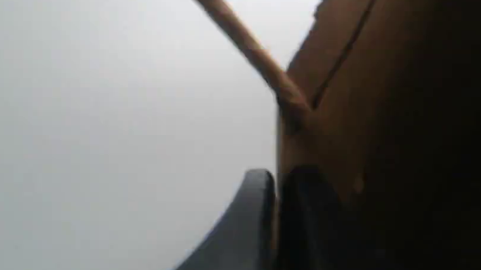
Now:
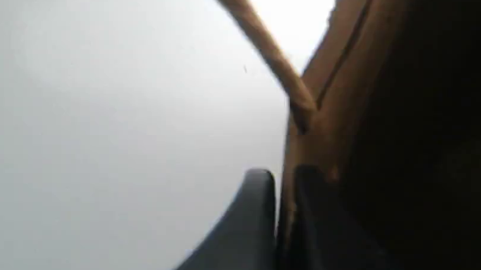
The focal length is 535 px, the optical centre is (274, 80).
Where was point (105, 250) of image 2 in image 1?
[31, 197]
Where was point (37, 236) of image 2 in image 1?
out of view
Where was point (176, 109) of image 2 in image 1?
[124, 37]
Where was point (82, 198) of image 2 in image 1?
[3, 136]
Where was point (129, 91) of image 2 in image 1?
[67, 11]
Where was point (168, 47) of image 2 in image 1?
out of view
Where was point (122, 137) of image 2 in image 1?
[56, 65]
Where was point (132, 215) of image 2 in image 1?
[65, 158]
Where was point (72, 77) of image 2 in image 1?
out of view
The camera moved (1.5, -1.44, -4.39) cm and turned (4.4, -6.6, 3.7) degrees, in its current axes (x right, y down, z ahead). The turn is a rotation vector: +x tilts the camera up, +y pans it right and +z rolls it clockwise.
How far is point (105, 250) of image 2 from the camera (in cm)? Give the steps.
Match in image 1: (31, 197)
Lens distortion: small
With the camera's turn undone = (31, 197) rotated by (-4.4, 6.6, -3.7) degrees = (107, 248)
Shift in x = 107 − 105 = 2 px, too small to triangulate
Estimated depth ≈ 30.4 cm
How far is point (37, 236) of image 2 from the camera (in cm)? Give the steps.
Match in image 1: out of view, so can't triangulate
Estimated depth ≈ 29.3 cm
